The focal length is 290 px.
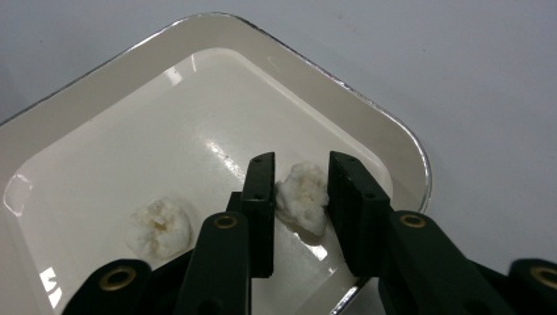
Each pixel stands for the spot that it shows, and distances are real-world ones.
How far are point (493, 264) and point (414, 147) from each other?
0.159 feet

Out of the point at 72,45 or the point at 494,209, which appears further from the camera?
the point at 72,45

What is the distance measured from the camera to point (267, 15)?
180 mm

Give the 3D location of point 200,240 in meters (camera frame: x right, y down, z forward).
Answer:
(-0.017, 0.018, 0.061)

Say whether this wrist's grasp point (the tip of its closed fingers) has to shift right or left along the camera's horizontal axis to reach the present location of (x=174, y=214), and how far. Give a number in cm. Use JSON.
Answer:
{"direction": "left", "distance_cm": 4.8}

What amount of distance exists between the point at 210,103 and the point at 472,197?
0.403ft

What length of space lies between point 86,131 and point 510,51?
0.221 metres

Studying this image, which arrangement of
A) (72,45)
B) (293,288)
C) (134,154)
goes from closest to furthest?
(293,288) < (134,154) < (72,45)

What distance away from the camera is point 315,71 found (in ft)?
0.413

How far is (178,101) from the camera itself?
0.483 feet

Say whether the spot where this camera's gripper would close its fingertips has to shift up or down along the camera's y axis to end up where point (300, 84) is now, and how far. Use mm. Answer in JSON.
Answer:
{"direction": "up", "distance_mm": 41}

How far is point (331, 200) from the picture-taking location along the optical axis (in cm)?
9.0

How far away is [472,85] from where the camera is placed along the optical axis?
13.8 cm

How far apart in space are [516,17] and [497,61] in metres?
0.039

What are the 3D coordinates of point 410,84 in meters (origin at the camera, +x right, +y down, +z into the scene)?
(0.066, -0.036, 0.141)

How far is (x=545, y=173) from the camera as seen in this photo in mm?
113

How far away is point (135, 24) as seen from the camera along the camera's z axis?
0.189 metres

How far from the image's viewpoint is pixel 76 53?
0.586 ft

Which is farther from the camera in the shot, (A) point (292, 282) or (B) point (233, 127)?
(B) point (233, 127)

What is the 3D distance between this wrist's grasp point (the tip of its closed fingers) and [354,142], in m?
0.030

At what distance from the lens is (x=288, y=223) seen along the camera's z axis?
0.105 meters

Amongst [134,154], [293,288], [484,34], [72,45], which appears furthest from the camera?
[72,45]

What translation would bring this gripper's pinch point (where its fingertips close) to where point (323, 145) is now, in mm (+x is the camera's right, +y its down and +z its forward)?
(11, -12, 13)

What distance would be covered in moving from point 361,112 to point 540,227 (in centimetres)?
7.6

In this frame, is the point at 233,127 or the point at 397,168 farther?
the point at 233,127

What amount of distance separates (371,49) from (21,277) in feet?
0.617

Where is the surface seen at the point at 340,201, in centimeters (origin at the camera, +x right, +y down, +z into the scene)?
(1.9, 1.3, 8.4)
